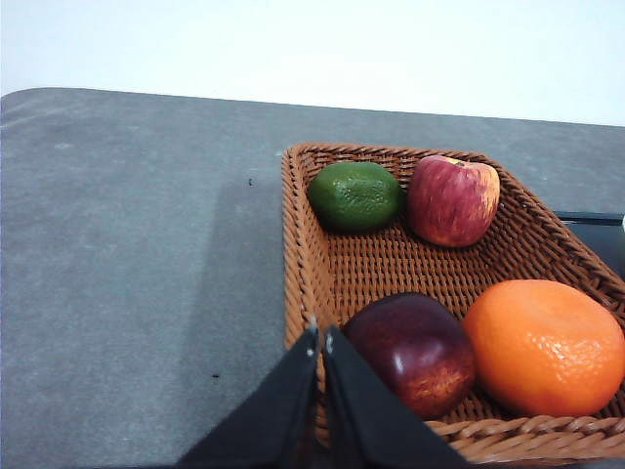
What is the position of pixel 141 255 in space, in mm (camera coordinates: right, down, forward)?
(-139, 16, 336)

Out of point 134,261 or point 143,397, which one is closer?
point 143,397

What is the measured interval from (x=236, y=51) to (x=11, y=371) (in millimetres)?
526

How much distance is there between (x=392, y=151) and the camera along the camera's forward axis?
0.41 metres

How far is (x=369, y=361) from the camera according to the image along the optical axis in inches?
7.71

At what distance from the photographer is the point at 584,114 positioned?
2.467 feet

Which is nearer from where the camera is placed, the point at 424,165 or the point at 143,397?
the point at 143,397

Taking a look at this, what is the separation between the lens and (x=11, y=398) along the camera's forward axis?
224mm

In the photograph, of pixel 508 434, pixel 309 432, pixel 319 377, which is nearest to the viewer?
pixel 309 432

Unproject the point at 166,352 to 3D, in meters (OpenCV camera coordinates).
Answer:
(-0.093, 0.069, 0.261)

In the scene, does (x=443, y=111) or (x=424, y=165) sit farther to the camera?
(x=443, y=111)

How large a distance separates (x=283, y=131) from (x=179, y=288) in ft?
1.10

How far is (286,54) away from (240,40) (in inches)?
2.64

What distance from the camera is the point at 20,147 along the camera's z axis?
465 millimetres

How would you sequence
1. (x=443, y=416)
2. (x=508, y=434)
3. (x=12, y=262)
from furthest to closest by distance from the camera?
1. (x=12, y=262)
2. (x=443, y=416)
3. (x=508, y=434)

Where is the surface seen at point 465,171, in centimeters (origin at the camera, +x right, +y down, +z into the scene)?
(10.5, -4.7, 33.4)

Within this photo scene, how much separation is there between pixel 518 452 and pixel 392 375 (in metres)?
0.05

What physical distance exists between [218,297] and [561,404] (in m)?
0.21

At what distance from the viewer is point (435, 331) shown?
202mm

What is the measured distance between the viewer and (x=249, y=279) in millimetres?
324

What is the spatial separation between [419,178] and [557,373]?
0.18 metres

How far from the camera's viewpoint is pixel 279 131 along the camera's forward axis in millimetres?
590

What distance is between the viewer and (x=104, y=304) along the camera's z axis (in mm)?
288
